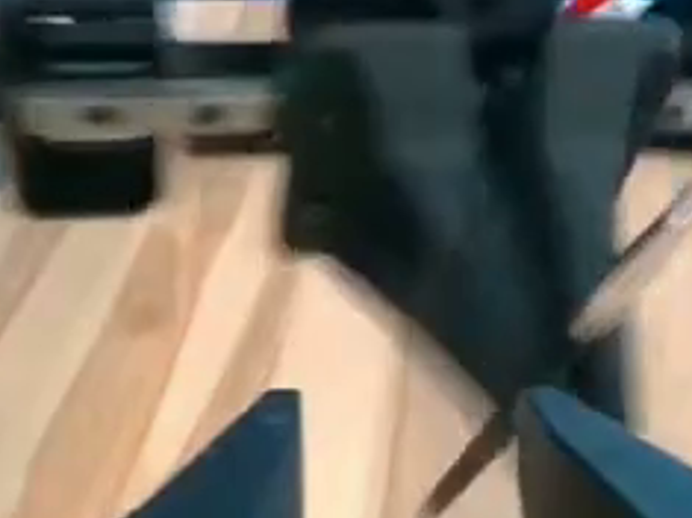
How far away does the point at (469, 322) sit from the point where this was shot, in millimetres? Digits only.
153
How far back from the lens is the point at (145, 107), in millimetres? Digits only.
183
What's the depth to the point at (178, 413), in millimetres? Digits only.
390
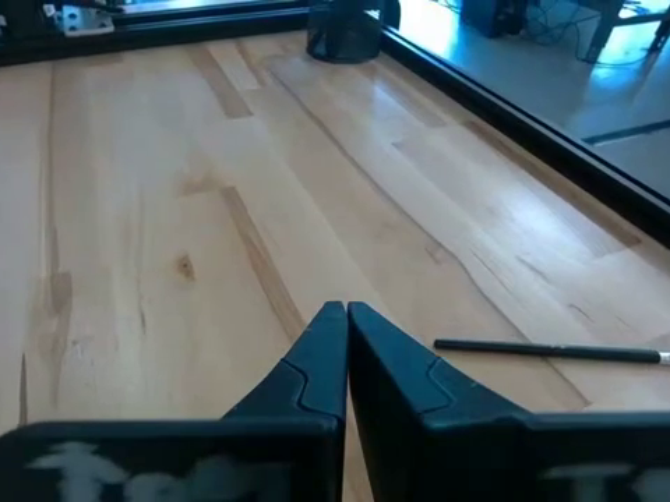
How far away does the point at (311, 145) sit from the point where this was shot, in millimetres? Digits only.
357
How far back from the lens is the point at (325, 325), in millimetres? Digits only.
90
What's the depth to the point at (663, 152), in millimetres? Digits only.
2034
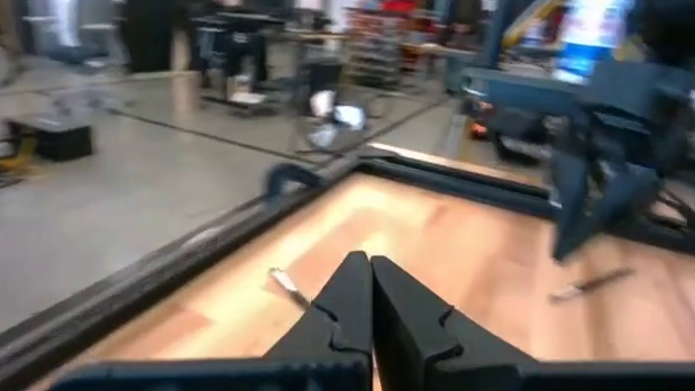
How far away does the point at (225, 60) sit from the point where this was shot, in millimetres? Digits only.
4162
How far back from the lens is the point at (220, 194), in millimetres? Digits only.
2461
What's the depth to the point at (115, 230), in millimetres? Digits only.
1968
